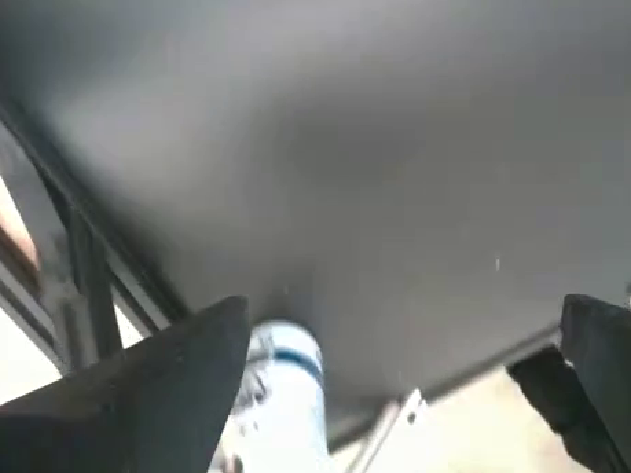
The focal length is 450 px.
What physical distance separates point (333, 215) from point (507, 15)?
0.16 metres

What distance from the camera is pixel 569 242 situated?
297 millimetres

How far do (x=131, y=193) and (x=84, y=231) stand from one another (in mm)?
39

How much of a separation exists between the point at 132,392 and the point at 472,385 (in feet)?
1.06

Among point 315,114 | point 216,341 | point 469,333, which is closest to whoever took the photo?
point 216,341

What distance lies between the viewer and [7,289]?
0.28m

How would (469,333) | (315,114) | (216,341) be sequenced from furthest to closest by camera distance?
1. (469,333)
2. (315,114)
3. (216,341)

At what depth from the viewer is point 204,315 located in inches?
3.76

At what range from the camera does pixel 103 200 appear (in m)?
0.28

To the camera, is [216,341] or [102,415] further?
[216,341]

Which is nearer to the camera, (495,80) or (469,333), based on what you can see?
(495,80)

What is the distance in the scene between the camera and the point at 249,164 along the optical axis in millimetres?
276

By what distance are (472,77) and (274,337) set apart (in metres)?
0.20

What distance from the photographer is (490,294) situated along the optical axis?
1.016 feet

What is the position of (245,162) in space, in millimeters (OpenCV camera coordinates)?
(-41, -44, 276)

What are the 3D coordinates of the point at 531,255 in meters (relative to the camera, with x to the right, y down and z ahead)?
(0.152, 0.013, 0.299)

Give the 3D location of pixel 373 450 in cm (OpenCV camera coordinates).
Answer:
(4.3, 15.6, 32.1)

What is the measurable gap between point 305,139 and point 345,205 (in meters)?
0.05

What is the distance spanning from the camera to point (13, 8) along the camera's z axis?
246 mm

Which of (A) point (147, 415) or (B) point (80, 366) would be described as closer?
(A) point (147, 415)

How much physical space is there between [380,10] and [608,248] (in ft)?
0.74

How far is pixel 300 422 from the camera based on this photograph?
8.73 inches

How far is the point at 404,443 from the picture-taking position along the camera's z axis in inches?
13.77
